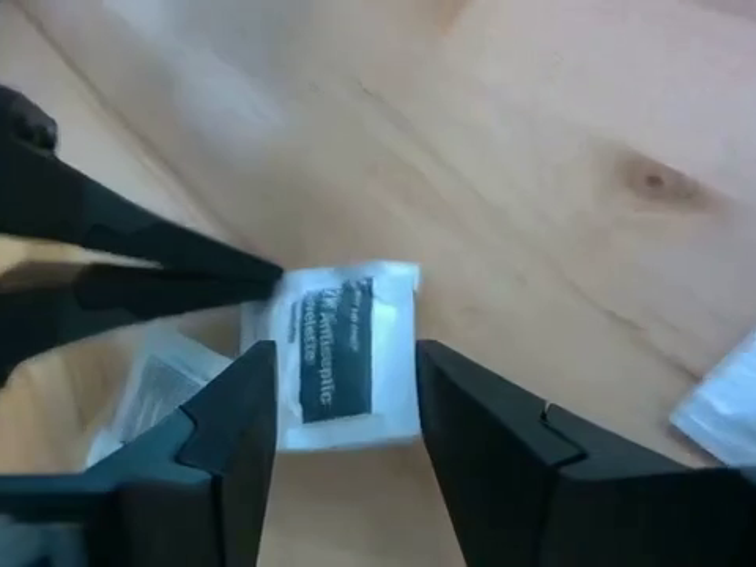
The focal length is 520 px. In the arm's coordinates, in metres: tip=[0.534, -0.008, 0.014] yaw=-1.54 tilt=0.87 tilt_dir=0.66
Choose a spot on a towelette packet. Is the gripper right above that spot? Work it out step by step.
Towelette packet: pixel (340, 355)
Spot straight below the gripper: (377, 373)
Offset right in the picture ≈ -0.008 m
Offset up in the picture ≈ 0.004 m
Picture right, in the arm's axes = (cos(yaw), sin(yaw)) = (cos(-1.54), sin(-1.54)) = (0.031, -1.000)
Picture up, in the arm's axes = (-sin(yaw), cos(yaw)) = (1.000, 0.031)
Move = offset right * picture right + offset up * picture up = -0.008 * (0.031, -1.000) + 0.004 * (1.000, 0.031) = (0.004, 0.008) m
New position = tip + move = (0.534, -0.008) + (0.004, 0.008) = (0.538, 0.000) m
Distance to move = sqrt(0.004^2 + 0.008^2) = 0.009 m
Lined up (within 0.02 m)? 0.009 < 0.02, so yes
